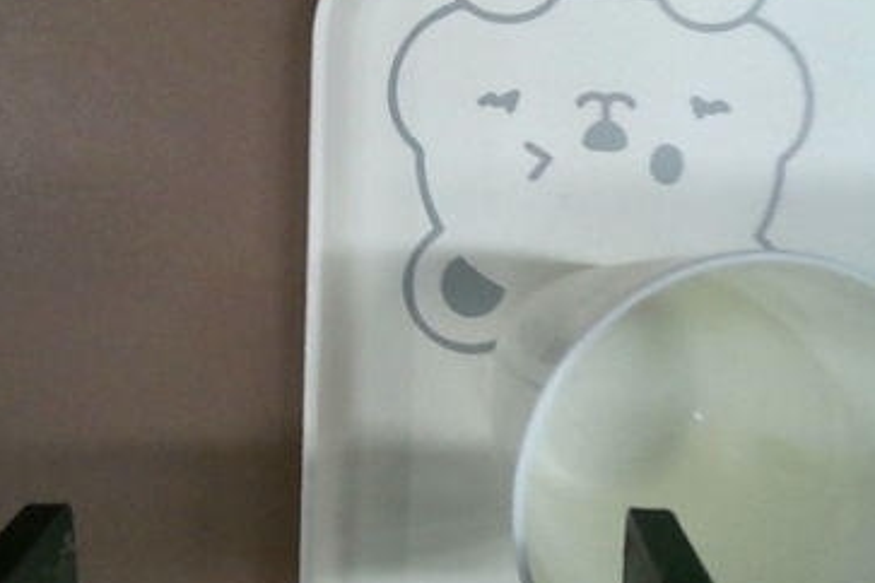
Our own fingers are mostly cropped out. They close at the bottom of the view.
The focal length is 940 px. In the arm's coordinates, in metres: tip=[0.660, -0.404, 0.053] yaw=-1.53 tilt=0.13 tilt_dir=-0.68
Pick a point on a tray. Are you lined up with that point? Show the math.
Tray: pixel (353, 340)
Spot straight below the gripper: (344, 474)
Error right in the picture ≈ 0.002 m
Error up in the picture ≈ 0.031 m
Picture right, in the arm's axes = (cos(yaw), sin(yaw)) = (cos(-1.53), sin(-1.53)) = (0.041, -0.999)
Picture up, in the arm's axes = (-sin(yaw), cos(yaw)) = (0.999, 0.041)
Move = error right · picture right + error up · picture up = 0.002 · (0.041, -0.999) + 0.031 · (0.999, 0.041) = (0.031, -0.001) m
New position = tip + move = (0.660, -0.404) + (0.031, -0.001) = (0.691, -0.405) m
Distance to move = √(0.031² + (-0.001)²) = 0.031 m
Lined up (within 0.02 m)? 0.031 ≥ 0.02, so no
